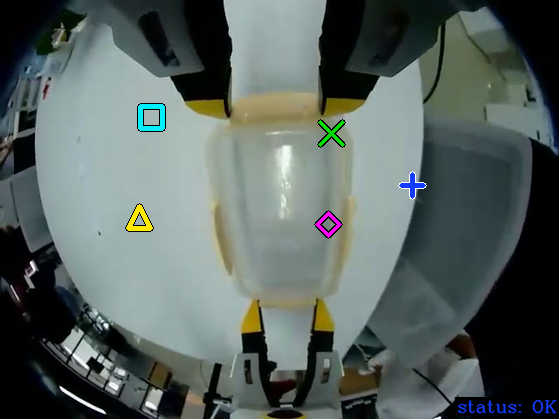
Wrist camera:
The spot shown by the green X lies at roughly sixteen centimetres from the camera.
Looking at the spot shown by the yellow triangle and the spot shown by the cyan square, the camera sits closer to the spot shown by the cyan square.
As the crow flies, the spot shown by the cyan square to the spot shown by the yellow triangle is sixteen centimetres.
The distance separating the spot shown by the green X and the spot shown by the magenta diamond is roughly nine centimetres.
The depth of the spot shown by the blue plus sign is twenty-one centimetres.
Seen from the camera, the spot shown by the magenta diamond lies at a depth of nineteen centimetres.
